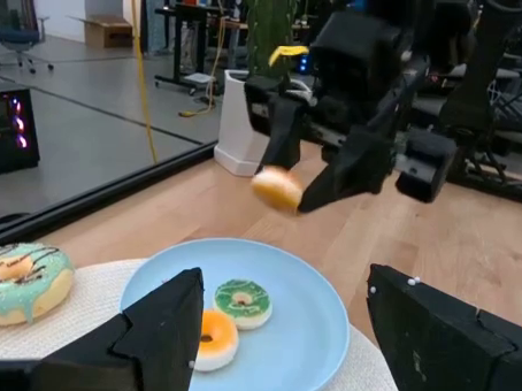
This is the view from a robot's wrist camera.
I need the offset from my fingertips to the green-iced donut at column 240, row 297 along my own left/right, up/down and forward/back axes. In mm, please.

Move 17 mm to the left, 124 mm down and 180 mm forward.

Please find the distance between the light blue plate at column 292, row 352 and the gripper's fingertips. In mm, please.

I estimate 211 mm.

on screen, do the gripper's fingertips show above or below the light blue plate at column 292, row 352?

The gripper's fingertips appear above the light blue plate at column 292, row 352 in the 2D image.

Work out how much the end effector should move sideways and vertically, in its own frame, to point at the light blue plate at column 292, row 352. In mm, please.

In the gripper's own frame, pointing the fingers straight at the light blue plate at column 292, row 352 calls for a shift of 25 mm to the right and 152 mm down.

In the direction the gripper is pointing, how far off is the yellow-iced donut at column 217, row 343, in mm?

It's 127 mm.

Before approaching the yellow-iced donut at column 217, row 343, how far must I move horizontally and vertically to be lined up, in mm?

Jog 33 mm to the left and 130 mm down.

